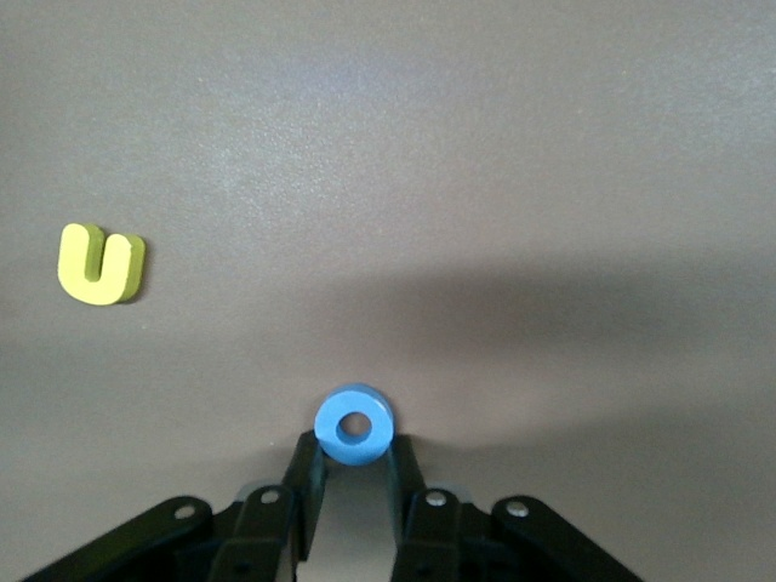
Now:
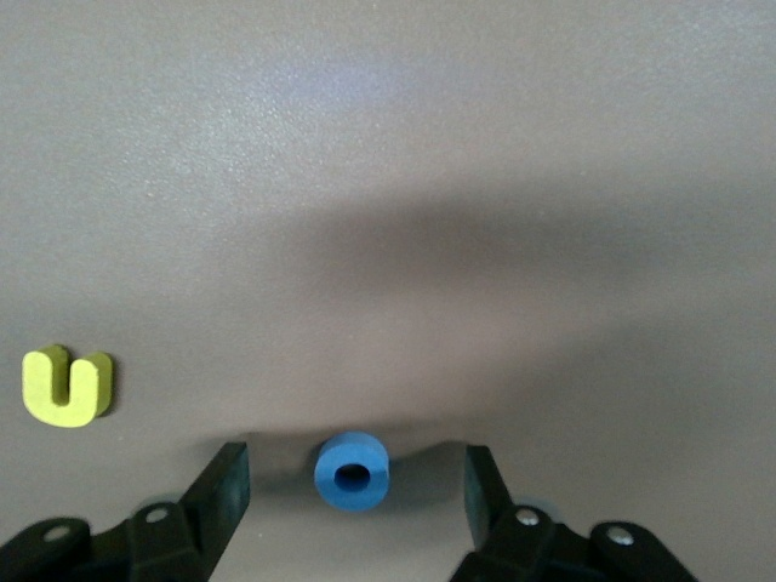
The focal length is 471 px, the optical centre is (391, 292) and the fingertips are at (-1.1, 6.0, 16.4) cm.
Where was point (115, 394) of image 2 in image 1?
[143, 280]
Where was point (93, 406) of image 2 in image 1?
[122, 283]
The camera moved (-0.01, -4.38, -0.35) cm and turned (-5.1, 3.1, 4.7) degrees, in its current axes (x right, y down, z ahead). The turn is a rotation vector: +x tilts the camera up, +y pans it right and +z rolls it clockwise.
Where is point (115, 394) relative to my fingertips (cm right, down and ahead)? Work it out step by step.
In image 1: (143, 280)
Lens distortion: small
Corrected for the turn = (143, 280) rotated by (5.1, -3.1, -4.7) degrees = (106, 259)
Shift in y = 259 - 394 = -135 px
Pixels from centre = 259 - 292 = -33 px
Depth = (focal length · move down - pixels from centre · move ahead) / shift = (471 · (-4.38) - (-33) · (-0.35)) / (-135) = (-2062.98 - 11.55) / (-135) = -2074.53 / (-135) = 15.4 cm
Right of the camera = (x - centre x) · depth / focal length = (115 - 391) · 15.4 / 471 = -9.0 cm
Down from the camera = (y - centre y) · depth / focal length = (394 - 292) · 15.4 / 471 = 3.3 cm
From the fingertips = (right, down, depth) - fingertips = (-9.0, 3.3, 15.4) - (-1.1, 6.0, 16.4) = (-7.9, -2.7, -1.0) cm
If I closed now, would that point be between the fingertips? no
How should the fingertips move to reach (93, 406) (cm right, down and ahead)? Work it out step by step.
In image 1: (122, 283)
Lens distortion: small
Corrected for the turn = (122, 283) rotated by (5.1, -3.1, -4.7) degrees = (84, 264)
Shift in y = 264 - 406 = -142 px
Pixels from centre = 264 - 292 = -28 px
Depth = (focal length · move down - pixels from centre · move ahead) / shift = (471 · (-4.38) - (-28) · (-0.35)) / (-142) = (-2062.98 - 9.8) / (-142) = -2072.78 / (-142) = 14.6 cm
Right of the camera = (x - centre x) · depth / focal length = (93 - 391) · 14.6 / 471 = -9.2 cm
Down from the camera = (y - centre y) · depth / focal length = (406 - 292) · 14.6 / 471 = 3.5 cm
From the fingertips = (right, down, depth) - fingertips = (-9.2, 3.5, 14.6) - (-1.1, 6.0, 16.4) = (-8.1, -2.5, -1.8) cm
If I closed now, would that point be between the fingertips? no
